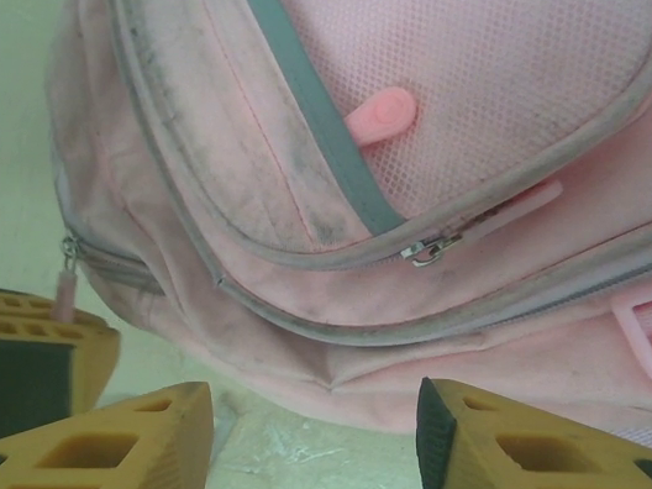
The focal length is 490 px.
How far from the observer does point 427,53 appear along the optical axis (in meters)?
0.14

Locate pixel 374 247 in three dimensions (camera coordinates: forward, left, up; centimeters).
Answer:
(13.8, -1.4, -0.1)

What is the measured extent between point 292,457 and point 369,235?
0.14 meters

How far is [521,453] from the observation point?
74 mm

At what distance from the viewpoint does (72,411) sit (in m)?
0.17

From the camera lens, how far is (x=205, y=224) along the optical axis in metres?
0.17

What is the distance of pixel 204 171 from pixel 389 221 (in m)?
0.07

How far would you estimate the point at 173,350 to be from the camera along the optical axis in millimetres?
272

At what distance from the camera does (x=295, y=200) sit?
150 millimetres

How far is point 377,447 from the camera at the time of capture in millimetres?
209

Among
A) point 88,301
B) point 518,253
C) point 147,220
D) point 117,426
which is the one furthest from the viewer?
point 88,301

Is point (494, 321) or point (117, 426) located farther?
point (494, 321)

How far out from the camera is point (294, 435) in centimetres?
23.0

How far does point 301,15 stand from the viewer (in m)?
0.15

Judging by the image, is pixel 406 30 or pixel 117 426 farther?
pixel 406 30

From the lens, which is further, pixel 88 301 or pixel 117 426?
pixel 88 301

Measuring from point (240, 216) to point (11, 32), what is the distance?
367 millimetres

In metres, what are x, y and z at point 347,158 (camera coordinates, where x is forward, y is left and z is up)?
(0.138, -0.006, 0.024)

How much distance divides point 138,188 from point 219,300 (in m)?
0.06

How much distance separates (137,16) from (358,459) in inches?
7.83

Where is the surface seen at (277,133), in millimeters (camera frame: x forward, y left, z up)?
(150, 15, 34)

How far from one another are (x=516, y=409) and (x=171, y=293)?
139mm

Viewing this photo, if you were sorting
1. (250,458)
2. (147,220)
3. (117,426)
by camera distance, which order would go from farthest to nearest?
(250,458), (147,220), (117,426)
